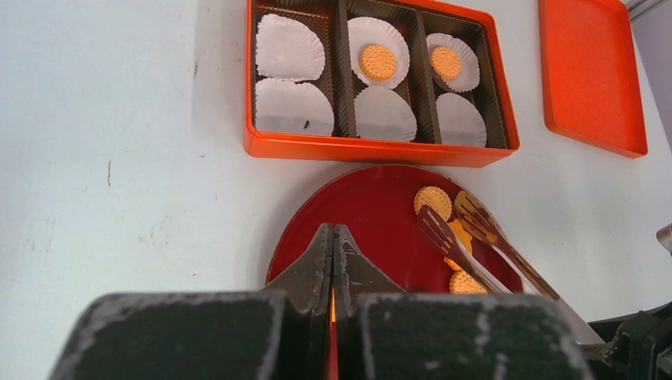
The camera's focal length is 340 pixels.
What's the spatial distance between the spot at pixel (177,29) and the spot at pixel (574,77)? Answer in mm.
601

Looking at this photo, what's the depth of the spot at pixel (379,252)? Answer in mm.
376

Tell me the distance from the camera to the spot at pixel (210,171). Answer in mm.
347

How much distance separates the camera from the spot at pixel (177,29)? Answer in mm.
373

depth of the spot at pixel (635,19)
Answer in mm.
698

